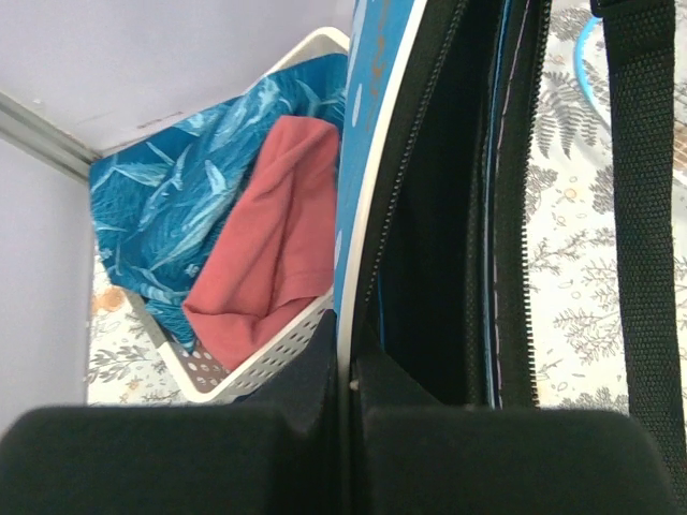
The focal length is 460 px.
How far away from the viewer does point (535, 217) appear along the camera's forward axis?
0.40m

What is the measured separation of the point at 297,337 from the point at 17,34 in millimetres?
383

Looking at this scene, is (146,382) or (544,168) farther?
(146,382)

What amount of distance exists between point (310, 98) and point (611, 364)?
312 mm

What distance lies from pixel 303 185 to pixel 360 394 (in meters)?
0.29

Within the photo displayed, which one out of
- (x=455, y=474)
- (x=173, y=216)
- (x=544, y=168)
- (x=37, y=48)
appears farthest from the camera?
(x=37, y=48)

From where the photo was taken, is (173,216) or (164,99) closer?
(173,216)

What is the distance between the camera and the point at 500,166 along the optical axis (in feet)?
0.39

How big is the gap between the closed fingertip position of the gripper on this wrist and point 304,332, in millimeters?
218

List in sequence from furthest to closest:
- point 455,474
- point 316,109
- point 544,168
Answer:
point 544,168, point 316,109, point 455,474

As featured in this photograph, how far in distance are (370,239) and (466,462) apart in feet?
0.25

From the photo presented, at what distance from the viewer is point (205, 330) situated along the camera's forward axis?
0.33 m

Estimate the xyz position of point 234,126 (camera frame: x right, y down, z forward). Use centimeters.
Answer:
(-8.5, -10.2, 36.2)

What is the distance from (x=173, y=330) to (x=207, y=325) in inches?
2.04

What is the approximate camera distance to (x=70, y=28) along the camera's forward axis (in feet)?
1.41

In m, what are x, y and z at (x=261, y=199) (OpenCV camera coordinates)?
(-0.059, -0.042, 0.338)

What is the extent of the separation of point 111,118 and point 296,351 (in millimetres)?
372

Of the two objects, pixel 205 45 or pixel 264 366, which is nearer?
pixel 264 366

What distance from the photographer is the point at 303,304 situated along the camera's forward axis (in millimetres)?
344

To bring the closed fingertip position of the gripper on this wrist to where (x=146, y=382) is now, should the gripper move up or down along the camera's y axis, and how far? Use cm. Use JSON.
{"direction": "down", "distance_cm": 10.3}

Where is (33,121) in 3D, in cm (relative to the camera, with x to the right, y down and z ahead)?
(-34.5, -15.1, 51.9)

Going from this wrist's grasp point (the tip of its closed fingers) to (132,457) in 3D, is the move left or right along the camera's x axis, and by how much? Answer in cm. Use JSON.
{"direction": "left", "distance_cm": 1.6}

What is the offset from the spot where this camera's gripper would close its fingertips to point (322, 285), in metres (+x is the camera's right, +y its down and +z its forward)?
(-0.017, 0.001, 0.189)

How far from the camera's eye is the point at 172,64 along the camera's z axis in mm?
487

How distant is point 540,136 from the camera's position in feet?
1.37

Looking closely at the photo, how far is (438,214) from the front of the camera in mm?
121

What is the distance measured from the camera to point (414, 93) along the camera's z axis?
0.10m
